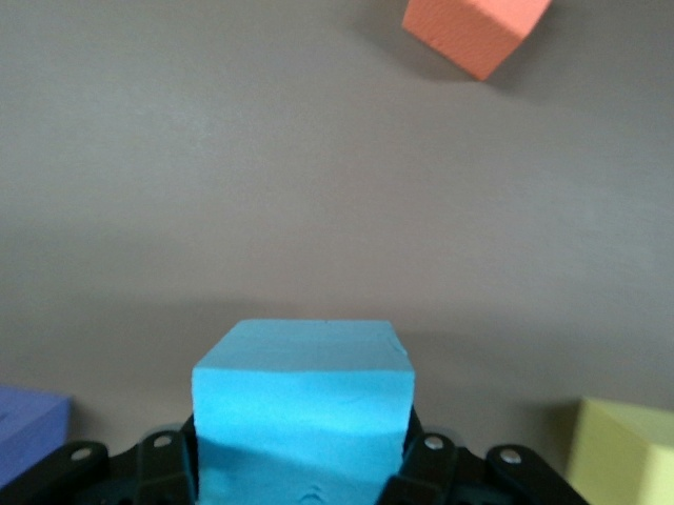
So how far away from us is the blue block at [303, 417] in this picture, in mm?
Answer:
around 114 mm
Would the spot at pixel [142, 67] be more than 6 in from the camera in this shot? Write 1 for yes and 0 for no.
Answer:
1
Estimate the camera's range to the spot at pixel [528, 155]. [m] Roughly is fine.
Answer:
around 0.25 m
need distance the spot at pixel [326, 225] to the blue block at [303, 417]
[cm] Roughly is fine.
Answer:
around 15 cm
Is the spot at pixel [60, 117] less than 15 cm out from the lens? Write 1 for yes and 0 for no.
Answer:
0
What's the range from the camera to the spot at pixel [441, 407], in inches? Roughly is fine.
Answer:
around 10 in
